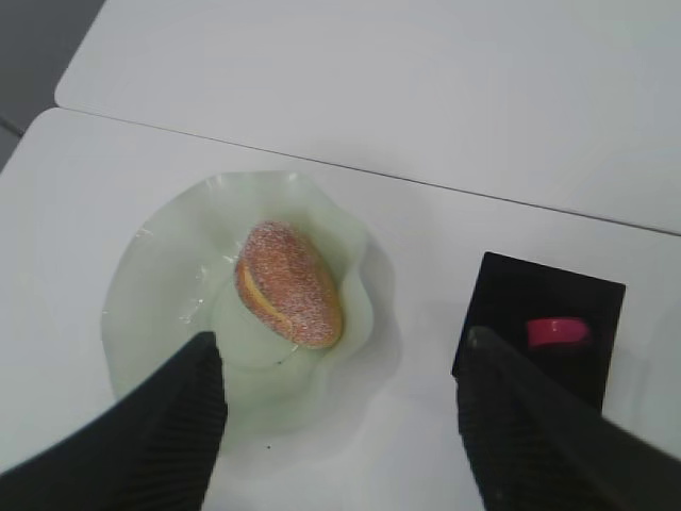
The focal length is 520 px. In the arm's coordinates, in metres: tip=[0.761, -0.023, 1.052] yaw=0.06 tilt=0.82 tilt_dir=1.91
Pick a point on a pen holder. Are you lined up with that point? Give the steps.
Pen holder: at (543, 320)
Going straight down, the gripper lands at: (439, 400)
Gap right in the image ≈ 0.065 m
Gap up in the image ≈ 0.033 m
Image right, in the arm's axes = (cos(yaw), sin(yaw)) = (cos(0.06), sin(0.06)) = (0.998, 0.060)
Image up, in the arm's axes = (-sin(yaw), cos(yaw)) = (-0.060, 0.998)
Move = gap right × image right + gap up × image up = 0.065 × (0.998, 0.060) + 0.033 × (-0.060, 0.998) = (0.063, 0.037) m
New position = tip + move = (0.761, -0.023) + (0.063, 0.037) = (0.824, 0.014) m
Distance to move = √(0.063² + 0.037²) = 0.073 m
Lined up (within 0.02 m)? 0.073 ≥ 0.02, so no
